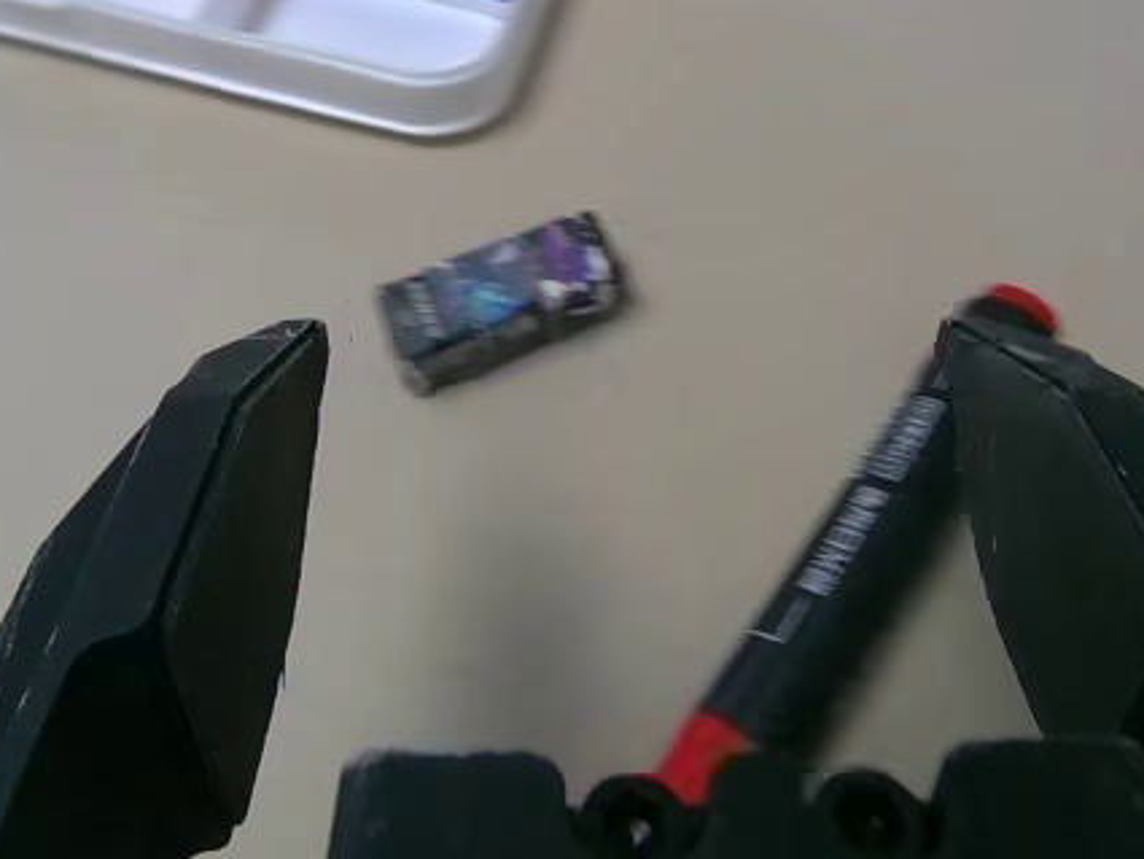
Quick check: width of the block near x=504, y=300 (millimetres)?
21 millimetres
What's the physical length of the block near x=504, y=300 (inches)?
1.7 inches
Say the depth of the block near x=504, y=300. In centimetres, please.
18.4 centimetres
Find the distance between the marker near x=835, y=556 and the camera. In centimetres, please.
15.9 centimetres
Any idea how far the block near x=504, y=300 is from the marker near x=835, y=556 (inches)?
2.7 inches
